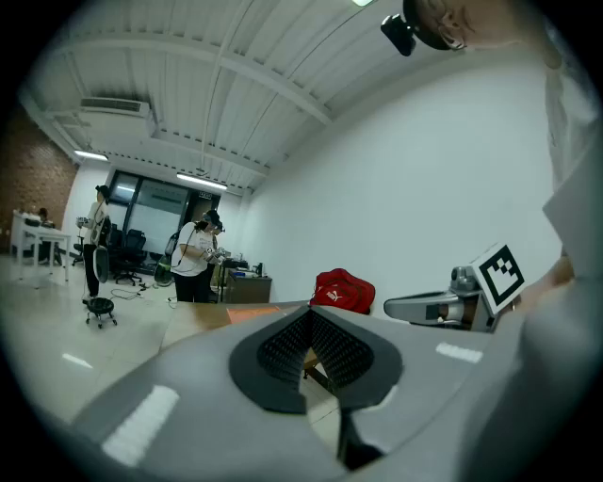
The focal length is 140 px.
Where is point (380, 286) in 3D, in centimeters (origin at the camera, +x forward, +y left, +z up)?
(79.6, -47.1, -29.0)

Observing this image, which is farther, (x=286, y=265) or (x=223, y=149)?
(x=223, y=149)

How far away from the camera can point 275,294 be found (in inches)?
68.09

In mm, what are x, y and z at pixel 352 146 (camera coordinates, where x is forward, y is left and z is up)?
(1158, -459, 883)

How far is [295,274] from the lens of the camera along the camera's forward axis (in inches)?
58.63

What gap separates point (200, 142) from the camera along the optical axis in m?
2.004

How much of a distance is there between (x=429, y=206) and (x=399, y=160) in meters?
0.400

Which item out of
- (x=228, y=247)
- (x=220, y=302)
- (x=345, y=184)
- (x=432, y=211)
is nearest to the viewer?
(x=432, y=211)

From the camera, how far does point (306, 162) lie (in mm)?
1754

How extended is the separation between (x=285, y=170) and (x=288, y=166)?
0.297 feet

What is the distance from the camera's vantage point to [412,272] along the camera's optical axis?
26.25 inches

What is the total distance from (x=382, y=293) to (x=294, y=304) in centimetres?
59.2

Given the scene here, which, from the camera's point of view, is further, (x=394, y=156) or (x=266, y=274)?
(x=266, y=274)

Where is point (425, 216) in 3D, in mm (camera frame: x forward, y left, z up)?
(653, -683, 135)

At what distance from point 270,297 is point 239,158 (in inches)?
104.22

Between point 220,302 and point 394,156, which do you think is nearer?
point 394,156

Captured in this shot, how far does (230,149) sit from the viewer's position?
2285mm

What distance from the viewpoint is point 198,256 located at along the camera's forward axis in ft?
4.272

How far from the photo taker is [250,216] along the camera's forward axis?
329.2 centimetres

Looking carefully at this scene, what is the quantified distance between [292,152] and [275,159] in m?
0.553

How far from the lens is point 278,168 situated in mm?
2513

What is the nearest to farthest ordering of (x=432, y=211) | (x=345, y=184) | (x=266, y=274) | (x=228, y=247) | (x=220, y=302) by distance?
(x=432, y=211), (x=345, y=184), (x=266, y=274), (x=220, y=302), (x=228, y=247)

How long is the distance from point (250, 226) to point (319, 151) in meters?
2.268
